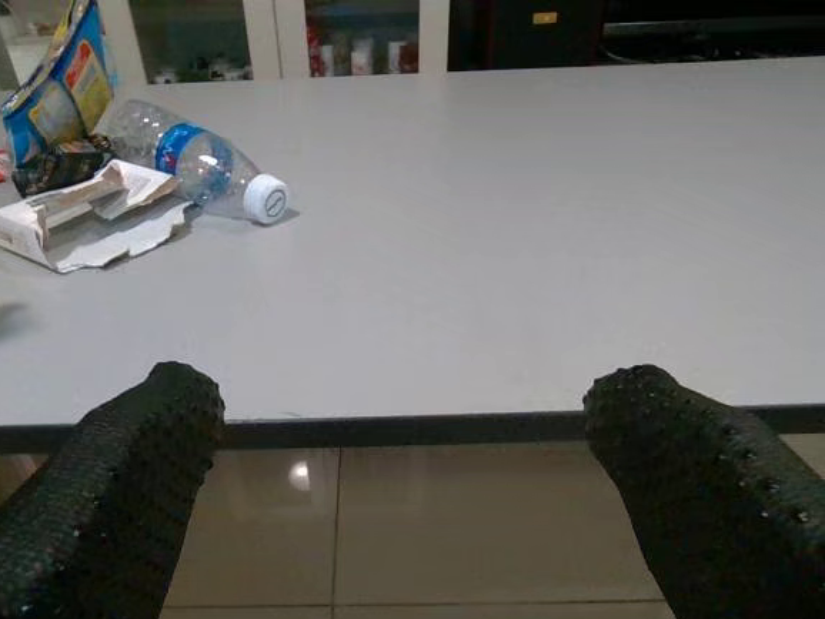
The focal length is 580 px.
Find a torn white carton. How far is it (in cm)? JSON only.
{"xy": [77, 227], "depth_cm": 37.0}
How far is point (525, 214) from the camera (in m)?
0.383
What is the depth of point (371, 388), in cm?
24.3
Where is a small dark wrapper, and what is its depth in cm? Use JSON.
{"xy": [72, 163], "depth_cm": 41.7}
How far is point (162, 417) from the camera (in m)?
0.080
